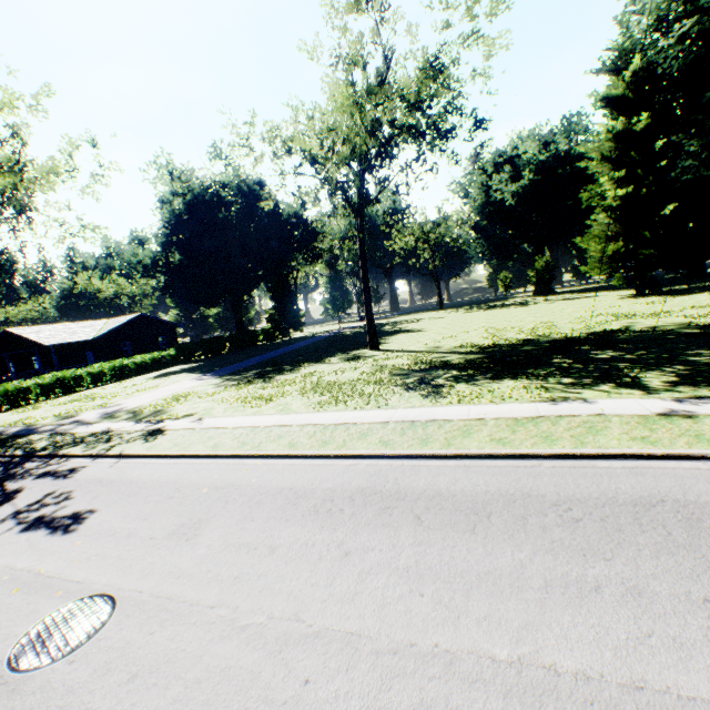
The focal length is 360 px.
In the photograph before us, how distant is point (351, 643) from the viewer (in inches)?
153

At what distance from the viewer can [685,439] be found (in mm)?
6793

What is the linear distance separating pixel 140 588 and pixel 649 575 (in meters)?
6.77

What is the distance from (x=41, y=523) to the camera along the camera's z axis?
7.82 meters

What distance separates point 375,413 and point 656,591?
316 inches

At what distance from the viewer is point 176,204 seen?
38719 mm

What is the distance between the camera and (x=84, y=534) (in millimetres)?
7062

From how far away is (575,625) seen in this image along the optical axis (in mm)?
3693

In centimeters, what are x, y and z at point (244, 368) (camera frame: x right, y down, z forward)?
(-881, 111, 2834)

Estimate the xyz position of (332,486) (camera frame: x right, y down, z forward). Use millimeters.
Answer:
(-474, 2741, 7402)

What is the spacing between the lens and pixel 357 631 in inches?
158

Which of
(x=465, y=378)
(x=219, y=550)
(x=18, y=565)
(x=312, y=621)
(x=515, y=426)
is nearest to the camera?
(x=312, y=621)

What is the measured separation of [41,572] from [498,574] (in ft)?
24.2

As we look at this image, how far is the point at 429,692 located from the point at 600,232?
46.1 metres

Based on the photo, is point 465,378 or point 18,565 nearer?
point 18,565

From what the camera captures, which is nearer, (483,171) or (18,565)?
(18,565)

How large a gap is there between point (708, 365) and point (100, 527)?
1710 centimetres

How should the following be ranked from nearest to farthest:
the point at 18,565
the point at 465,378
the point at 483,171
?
the point at 18,565 < the point at 465,378 < the point at 483,171

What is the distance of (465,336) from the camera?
26.5m

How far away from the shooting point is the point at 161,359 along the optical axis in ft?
129

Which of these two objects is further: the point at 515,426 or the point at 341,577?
the point at 515,426

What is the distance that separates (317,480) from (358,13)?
23748mm

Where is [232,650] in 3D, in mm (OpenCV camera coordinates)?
(-1391, 3354, 4027)
